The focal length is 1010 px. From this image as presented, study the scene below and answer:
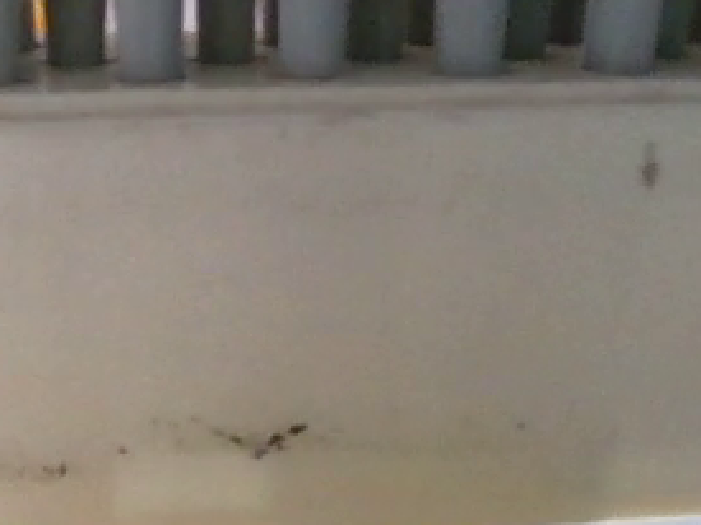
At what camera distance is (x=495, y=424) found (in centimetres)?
6.7

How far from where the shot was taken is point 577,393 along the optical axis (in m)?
0.07

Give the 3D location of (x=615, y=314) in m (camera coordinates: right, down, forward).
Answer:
(0.016, 0.003, 0.066)

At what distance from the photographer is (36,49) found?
63mm

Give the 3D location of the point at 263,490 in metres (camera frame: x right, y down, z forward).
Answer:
(-0.006, 0.015, 0.066)

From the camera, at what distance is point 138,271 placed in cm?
6.0

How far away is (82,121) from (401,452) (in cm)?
3.0

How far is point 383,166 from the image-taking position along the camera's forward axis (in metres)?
0.06

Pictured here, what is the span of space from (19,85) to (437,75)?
0.03 metres

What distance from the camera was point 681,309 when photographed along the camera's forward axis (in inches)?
2.60

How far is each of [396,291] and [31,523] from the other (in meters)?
0.03

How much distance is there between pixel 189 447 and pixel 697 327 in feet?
0.11

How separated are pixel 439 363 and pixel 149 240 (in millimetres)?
20

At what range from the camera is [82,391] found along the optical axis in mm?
62

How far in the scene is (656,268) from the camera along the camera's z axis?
0.07 meters

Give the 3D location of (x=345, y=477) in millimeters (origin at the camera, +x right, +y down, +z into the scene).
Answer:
(0, 14, 67)

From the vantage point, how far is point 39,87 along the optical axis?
0.06m

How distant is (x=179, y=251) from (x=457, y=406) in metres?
0.02
